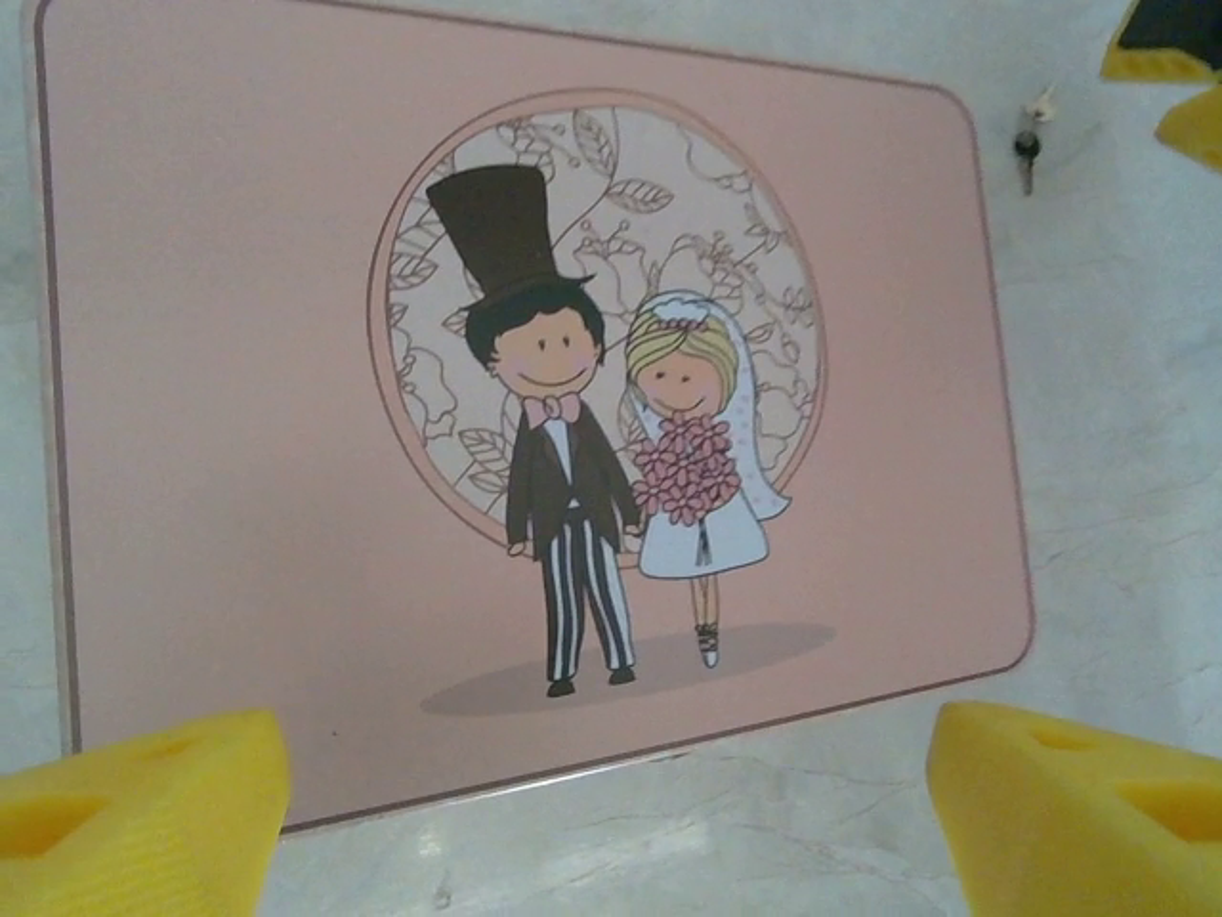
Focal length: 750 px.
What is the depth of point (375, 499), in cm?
15.7
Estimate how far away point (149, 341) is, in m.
0.145
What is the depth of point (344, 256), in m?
0.159
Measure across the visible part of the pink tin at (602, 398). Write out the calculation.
Real size ~ 23.6 cm
Edge pixels: (52, 417), (1002, 385)
Size in the image = sqrt((1002 - 52)**2 + (417 - 385)**2) = 951 px
